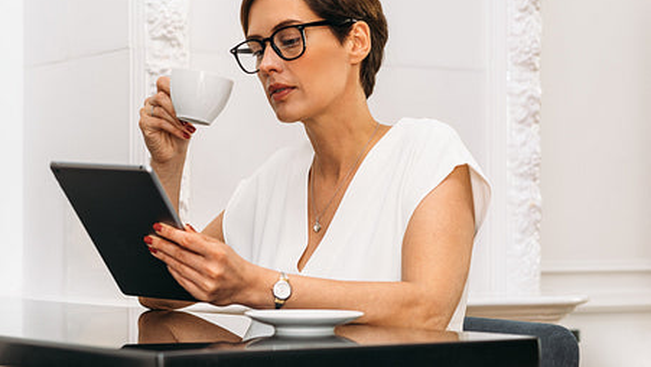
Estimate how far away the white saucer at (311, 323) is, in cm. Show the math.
Edges: (245, 315), (362, 315)
Physical span ≈ 11.9 cm
Span in pixels = 362 - 245 = 117 px
Focal length ≈ 1600 px
Depth = focal length × physical span / span in pixels = 1600 × 11.9 / 117 = 162.7 cm
